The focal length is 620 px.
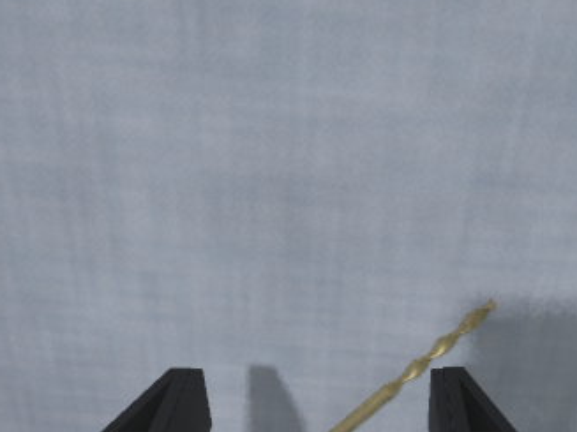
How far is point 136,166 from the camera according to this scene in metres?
0.139

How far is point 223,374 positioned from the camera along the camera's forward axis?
15.9 cm

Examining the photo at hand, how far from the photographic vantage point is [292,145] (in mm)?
133

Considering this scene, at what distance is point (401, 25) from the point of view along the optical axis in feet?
0.397

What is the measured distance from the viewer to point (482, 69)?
0.400ft

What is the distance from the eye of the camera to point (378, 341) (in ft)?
0.490

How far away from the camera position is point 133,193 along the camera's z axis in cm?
14.2

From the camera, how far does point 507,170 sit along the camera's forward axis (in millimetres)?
129
